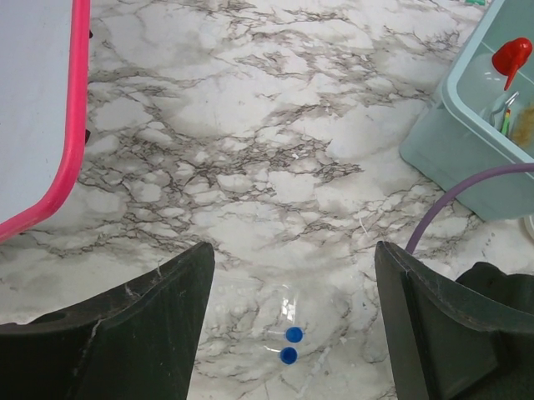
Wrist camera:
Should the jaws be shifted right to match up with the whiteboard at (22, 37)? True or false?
False

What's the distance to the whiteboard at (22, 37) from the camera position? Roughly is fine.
185 millimetres

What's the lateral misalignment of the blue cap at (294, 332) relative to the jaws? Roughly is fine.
Left: 9 millimetres

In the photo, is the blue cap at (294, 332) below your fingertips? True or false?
True

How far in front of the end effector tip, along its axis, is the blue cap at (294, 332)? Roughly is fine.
30 millimetres

